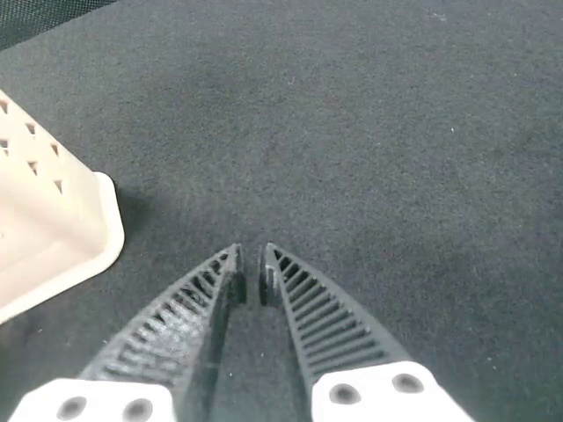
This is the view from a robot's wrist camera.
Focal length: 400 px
i need the depth for the spot at pixel column 327, row 239
186 millimeters

I want to know how far the spot at pixel column 32, row 54 is from the camera.
328 millimeters

What is the distance between the camera and the spot at pixel column 500, row 188?
176 millimeters

How long would a straight line from the spot at pixel column 215, row 294 to the spot at pixel column 32, row 54 be?
322 millimeters

Which has the larger distance to the camera, the spot at pixel column 157, row 119 or the spot at pixel column 326, row 347?
The spot at pixel column 157, row 119

What's the z-distance of the spot at pixel column 233, row 355 from the camera?
173 millimeters

Estimate the camera's range to the spot at pixel column 215, row 294.
108 millimeters

